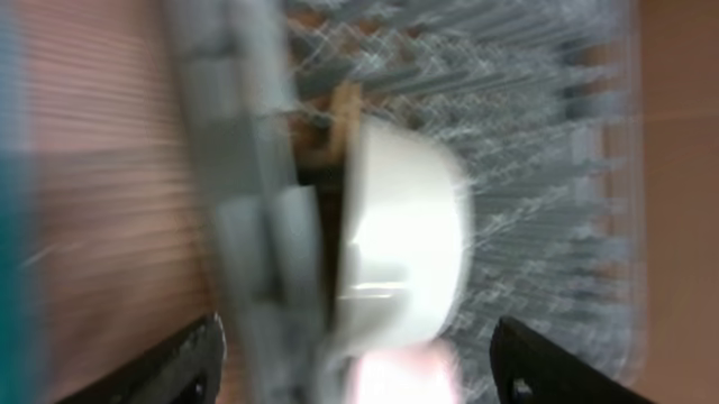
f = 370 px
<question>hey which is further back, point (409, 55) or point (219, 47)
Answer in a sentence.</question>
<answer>Point (409, 55) lies farther out.</answer>
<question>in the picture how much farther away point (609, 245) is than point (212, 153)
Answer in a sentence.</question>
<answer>It's 288 millimetres farther away.</answer>
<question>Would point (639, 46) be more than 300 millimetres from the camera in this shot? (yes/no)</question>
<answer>yes</answer>
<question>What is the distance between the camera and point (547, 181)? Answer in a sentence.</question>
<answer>It's 454 millimetres away.</answer>
